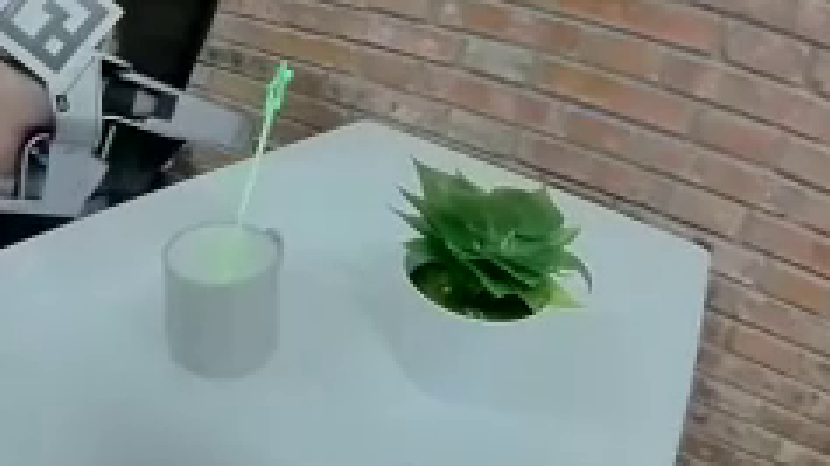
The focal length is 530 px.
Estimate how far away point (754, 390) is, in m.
0.75
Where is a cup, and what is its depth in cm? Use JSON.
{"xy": [222, 299], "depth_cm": 35.2}
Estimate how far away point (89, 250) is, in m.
0.50
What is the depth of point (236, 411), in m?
0.36
